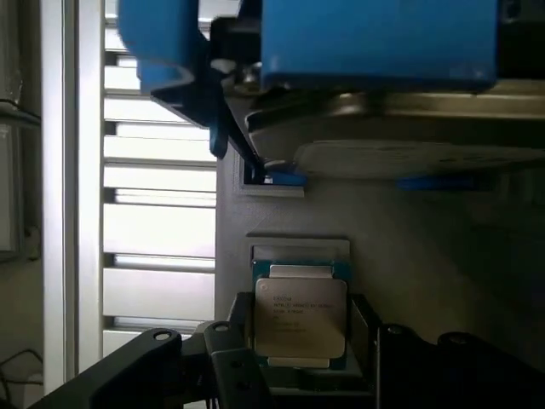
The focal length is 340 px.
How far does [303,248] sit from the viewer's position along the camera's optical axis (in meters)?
0.183

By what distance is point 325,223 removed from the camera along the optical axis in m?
0.192

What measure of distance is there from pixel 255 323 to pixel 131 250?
102 mm

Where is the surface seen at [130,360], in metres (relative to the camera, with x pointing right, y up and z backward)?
(-0.036, -0.039, -0.085)

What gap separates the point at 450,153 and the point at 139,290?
0.186 metres

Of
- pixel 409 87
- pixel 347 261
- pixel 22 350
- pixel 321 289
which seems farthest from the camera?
pixel 22 350

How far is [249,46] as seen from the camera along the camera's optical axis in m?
0.042

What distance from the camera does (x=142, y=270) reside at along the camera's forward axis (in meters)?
0.203

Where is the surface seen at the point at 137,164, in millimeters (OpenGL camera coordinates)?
(-80, 27, -199)

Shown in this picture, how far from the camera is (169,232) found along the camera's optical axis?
0.660 feet

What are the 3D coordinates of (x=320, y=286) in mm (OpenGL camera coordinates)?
(21, -33, -141)

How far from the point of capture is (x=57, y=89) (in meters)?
0.194

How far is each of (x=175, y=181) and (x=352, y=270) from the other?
0.116 metres

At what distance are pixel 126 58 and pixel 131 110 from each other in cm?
3.1

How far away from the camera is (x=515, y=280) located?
15.0cm

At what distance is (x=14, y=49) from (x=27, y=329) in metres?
0.850

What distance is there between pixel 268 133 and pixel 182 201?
0.148m

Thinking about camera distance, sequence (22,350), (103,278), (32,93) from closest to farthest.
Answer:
(103,278), (32,93), (22,350)

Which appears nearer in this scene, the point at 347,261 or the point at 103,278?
the point at 347,261

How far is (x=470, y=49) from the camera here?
0.035 metres

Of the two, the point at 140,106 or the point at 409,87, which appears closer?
the point at 409,87

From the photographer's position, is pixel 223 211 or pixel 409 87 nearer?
pixel 409 87

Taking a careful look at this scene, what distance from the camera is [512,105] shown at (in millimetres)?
45
